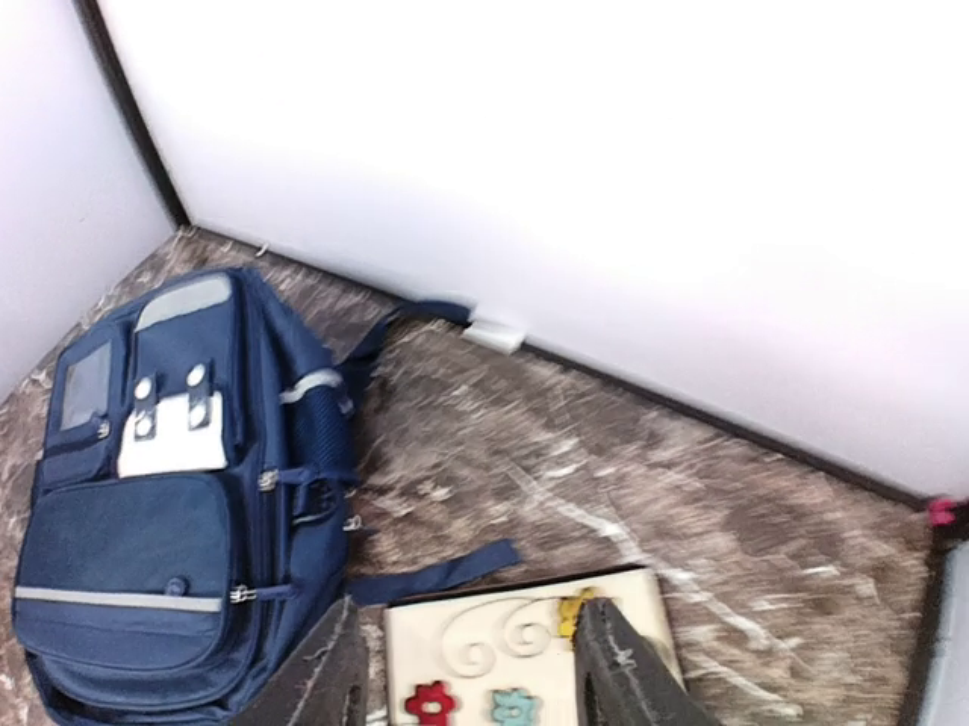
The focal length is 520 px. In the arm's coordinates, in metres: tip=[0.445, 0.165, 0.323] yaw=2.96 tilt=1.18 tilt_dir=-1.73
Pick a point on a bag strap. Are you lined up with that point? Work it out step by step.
Bag strap: at (432, 567)
Spot straight below the gripper: (502, 713)
Gap right in the picture: about -0.053 m
Gap up in the picture: about 0.118 m
Picture right, in the arm's axes = (cos(yaw), sin(yaw)) = (cos(2.96), sin(2.96)) = (-0.984, 0.181)
Picture up, in the arm's axes = (-sin(yaw), cos(yaw)) = (-0.181, -0.984)
Move = gap right * picture right + gap up * picture up = -0.053 * (-0.984, 0.181) + 0.118 * (-0.181, -0.984) = (0.031, -0.126) m
New position = tip + move = (0.445, 0.165) + (0.031, -0.126) = (0.476, 0.039) m
Distance to move = sqrt(0.031^2 + (-0.126)^2) = 0.130 m
Lined up (within 0.02 m)? 0.130 >= 0.02, so no
